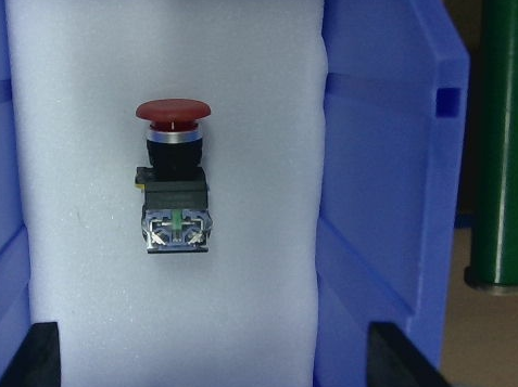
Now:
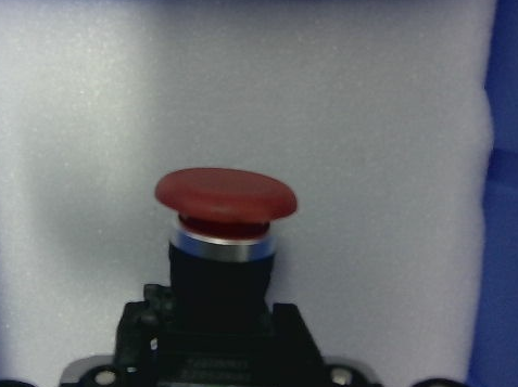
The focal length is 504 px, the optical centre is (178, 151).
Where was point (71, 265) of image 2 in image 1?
[73, 147]
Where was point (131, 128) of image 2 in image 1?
[109, 61]
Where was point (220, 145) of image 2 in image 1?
[164, 72]
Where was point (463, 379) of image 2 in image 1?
[315, 219]
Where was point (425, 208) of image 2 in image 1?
[288, 110]
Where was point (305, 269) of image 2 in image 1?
[217, 149]
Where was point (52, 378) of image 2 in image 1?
[63, 220]
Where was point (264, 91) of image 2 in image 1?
[189, 38]
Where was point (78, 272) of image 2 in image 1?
[78, 152]
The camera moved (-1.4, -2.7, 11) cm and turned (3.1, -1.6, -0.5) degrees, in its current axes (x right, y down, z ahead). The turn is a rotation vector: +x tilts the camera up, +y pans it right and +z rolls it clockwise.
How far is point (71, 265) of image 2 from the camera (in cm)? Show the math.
In image 1: (73, 147)
Lens distortion: small
Without the rotation = (73, 147) rotated by (-3.1, 1.6, 0.5) degrees = (87, 173)
Parallax in y = 173 - 265 = -92 px
Pixels from centre = 173 - 151 = 22 px
Depth = (focal length * move down - pixels from centre * move ahead) / parallax = (504 * (-2.7) - 22 * 11) / (-92) = (-1360.8 - 242) / (-92) = -1602.8 / (-92) = 17.4 cm
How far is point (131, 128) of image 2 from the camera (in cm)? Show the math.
In image 1: (109, 61)
Lens distortion: small
Without the rotation = (109, 61) rotated by (-3.1, 1.6, 0.5) degrees = (124, 89)
Parallax in y = 89 - 128 = -39 px
Pixels from centre = 89 - 151 = -62 px
Depth = (focal length * move down - pixels from centre * move ahead) / parallax = (504 * (-2.7) - (-62) * 11) / (-39) = (-1360.8 - (-682)) / (-39) = -678.8 / (-39) = 17.4 cm
